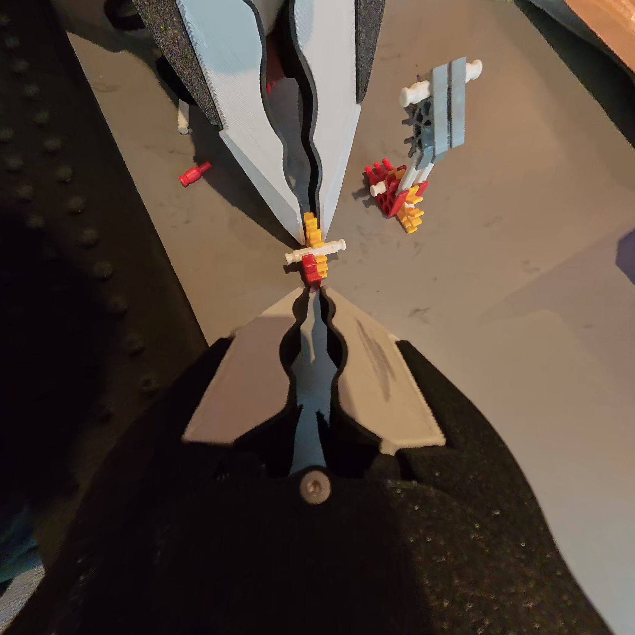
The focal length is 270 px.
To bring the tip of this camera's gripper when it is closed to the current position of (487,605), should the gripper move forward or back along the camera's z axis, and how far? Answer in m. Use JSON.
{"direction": "back", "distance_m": 0.114}

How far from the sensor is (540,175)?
0.567 feet

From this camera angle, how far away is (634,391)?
0.473 feet

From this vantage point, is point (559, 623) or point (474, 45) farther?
point (474, 45)

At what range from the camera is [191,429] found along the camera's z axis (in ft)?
0.216

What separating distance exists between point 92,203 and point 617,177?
0.321m

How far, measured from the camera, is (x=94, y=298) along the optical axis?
136 millimetres

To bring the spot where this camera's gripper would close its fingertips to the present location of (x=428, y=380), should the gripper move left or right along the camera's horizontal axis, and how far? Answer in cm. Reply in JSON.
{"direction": "right", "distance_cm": 3.3}

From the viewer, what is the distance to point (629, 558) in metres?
0.128

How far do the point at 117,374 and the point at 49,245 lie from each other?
82mm

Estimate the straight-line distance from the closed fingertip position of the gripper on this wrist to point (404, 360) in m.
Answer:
0.077

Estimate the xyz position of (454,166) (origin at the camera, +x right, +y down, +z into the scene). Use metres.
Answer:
(0.090, -0.099, 0.175)

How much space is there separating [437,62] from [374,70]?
46 mm

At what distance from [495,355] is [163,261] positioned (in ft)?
0.640

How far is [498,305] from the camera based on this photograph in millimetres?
155

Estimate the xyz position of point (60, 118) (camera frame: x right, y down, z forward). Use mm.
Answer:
(-153, -118, 159)

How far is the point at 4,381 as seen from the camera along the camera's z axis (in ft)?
0.423

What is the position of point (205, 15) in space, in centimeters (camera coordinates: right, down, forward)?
(-3.9, -10.5, 9.3)

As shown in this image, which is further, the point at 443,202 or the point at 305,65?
the point at 443,202

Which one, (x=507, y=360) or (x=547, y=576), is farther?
(x=507, y=360)

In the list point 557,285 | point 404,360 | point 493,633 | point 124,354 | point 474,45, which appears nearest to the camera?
point 493,633

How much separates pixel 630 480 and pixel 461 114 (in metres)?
0.195

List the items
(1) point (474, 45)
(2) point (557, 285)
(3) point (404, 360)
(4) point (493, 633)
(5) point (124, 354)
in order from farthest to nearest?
(1) point (474, 45) → (2) point (557, 285) → (5) point (124, 354) → (3) point (404, 360) → (4) point (493, 633)

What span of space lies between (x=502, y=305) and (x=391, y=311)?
6.5 centimetres

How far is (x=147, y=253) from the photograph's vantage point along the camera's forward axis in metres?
0.146

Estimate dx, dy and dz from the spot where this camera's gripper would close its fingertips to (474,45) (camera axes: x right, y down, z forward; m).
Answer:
(0.115, -0.185, 0.044)

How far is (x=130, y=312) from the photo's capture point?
135 millimetres
